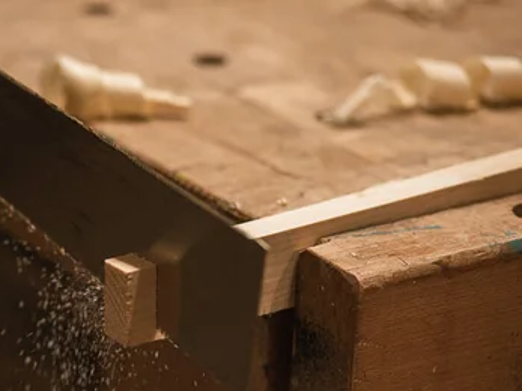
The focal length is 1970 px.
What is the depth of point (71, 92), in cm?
110.5
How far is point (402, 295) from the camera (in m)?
0.885
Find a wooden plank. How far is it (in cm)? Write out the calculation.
Location: (131, 300)
Endpoints: (128, 254), (134, 346)
Size in pixels = √((134 - 128)² + (346 - 254)²) = 92 px
Physical size ≈ 4.2 cm
Distance from the camera = focal length × physical size / size in pixels = 1970 × 4.2 / 92 = 89.9 cm
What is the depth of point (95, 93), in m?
1.096
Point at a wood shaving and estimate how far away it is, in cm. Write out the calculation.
Location: (107, 92)
Endpoints: (41, 78), (188, 110)
Size in pixels = √((188 - 41)² + (110 - 78)²) = 150 px
Physical size ≈ 8.4 cm
Distance from the camera = focal length × physical size / size in pixels = 1970 × 8.4 / 150 = 110.3 cm
